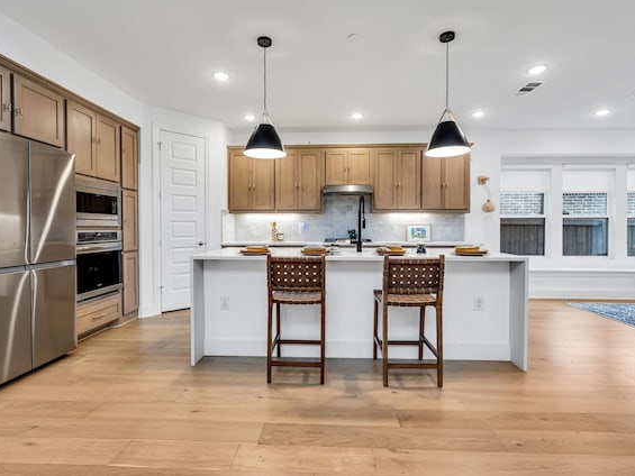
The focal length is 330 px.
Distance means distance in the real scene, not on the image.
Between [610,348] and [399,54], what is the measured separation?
3.35 meters

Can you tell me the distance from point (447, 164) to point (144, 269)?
14.7ft

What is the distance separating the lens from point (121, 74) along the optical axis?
3.43 metres

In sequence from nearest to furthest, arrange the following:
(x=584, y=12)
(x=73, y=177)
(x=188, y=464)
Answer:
(x=188, y=464)
(x=584, y=12)
(x=73, y=177)

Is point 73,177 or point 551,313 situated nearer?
point 73,177

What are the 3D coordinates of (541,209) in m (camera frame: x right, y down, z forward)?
(3.82, -0.49, 5.67)

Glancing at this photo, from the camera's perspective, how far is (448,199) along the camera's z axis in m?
5.02

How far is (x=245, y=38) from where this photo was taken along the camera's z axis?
8.97 ft

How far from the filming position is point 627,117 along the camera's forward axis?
15.2 feet

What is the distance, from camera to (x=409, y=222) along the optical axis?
5.34 metres

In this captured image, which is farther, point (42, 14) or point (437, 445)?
point (42, 14)

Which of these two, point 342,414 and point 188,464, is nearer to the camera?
point 188,464

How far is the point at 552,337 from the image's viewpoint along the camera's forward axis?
11.3 feet

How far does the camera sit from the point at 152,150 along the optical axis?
431cm

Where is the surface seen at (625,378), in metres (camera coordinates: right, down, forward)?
(2.31, 1.06, 2.49)

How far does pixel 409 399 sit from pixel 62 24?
12.4 ft

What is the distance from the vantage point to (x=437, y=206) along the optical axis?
504 centimetres

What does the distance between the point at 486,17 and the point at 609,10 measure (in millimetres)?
839

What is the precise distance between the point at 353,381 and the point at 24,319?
246 cm

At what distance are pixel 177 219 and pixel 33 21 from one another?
239cm

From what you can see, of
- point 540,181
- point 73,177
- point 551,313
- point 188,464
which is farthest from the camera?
point 540,181

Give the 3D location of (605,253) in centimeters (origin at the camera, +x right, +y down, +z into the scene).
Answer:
(489, 26, 563)

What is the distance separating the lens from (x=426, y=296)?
2383mm
